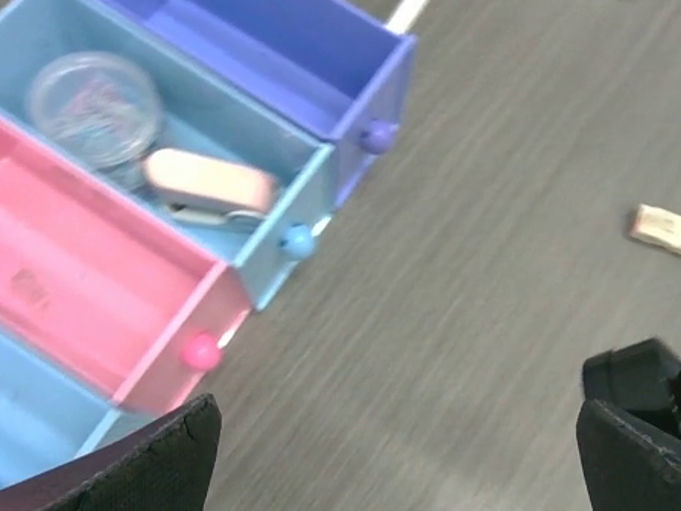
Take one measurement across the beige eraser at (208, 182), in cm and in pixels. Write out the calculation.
Actual size ~ 2.5 cm
Endpoints: (203, 207), (214, 159)
Size in pixels = sqrt((214 - 203)**2 + (207 - 159)**2) = 49 px
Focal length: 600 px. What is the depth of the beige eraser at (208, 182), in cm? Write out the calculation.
Depth = focal length * actual size / size in pixels = 600 * 2.5 / 49 = 30.6 cm
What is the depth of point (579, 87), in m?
0.396
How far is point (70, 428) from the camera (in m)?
0.304
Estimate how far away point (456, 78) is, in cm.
38.5
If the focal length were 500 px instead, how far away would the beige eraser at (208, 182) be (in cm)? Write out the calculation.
Depth = focal length * actual size / size in pixels = 500 * 2.5 / 49 = 25.5 cm
